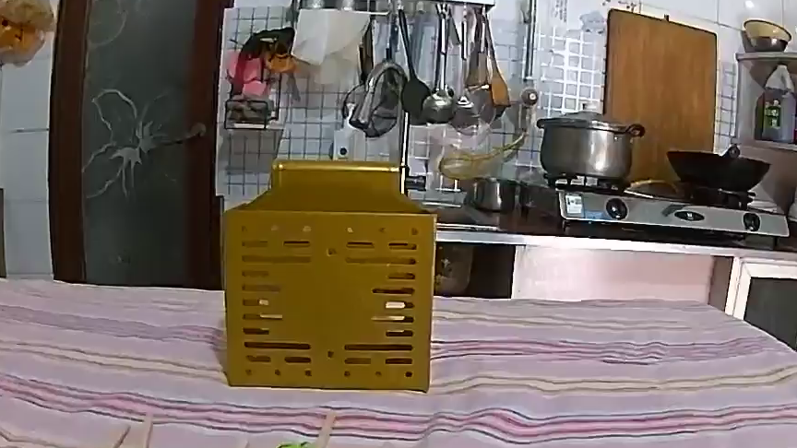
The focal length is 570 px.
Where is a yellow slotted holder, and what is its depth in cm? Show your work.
Location: (327, 257)
Opposite edges: (224, 272), (434, 277)
Span in the image = √((434 − 224)² + (277 − 272)²) = 210 px
Real span ≈ 15.2 cm
Distance from the camera = focal length × real span ÷ span in the image = 570 × 15.2 ÷ 210 = 41.3 cm
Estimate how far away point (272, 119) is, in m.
1.598
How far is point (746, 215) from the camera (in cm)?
138.8
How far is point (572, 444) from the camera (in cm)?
34.2
